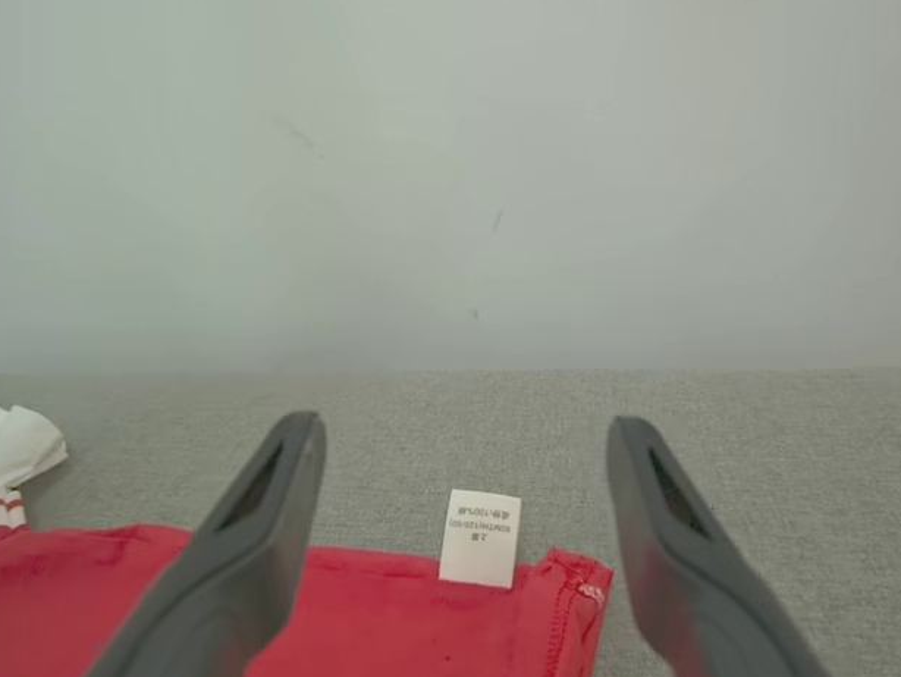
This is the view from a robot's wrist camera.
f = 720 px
Operator: Depth of the label located at (480, 519) from the viewer?
A) 0.134 metres B) 0.455 metres C) 0.247 metres
Robot: C) 0.247 metres
Operator: In the real world, how wide is the label located at (480, 519)?
A) 0.025 metres B) 0.037 metres
Robot: A) 0.025 metres
